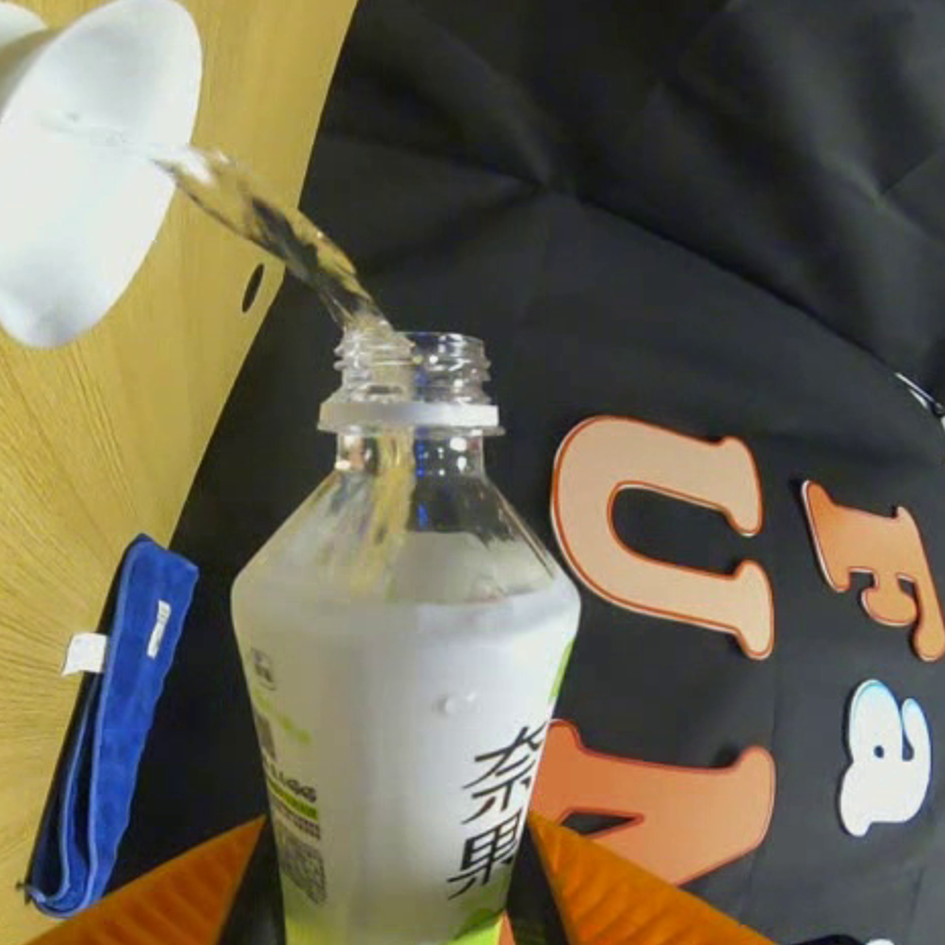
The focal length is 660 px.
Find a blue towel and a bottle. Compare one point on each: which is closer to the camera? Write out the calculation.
Blue towel: at (151, 585), depth ≈ 44.2 cm
Bottle: at (406, 601), depth ≈ 8.1 cm
Comparison: 8.1 < 44.2
Closer: bottle
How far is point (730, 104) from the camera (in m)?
0.619
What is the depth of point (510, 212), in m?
0.733
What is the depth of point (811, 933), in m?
0.475
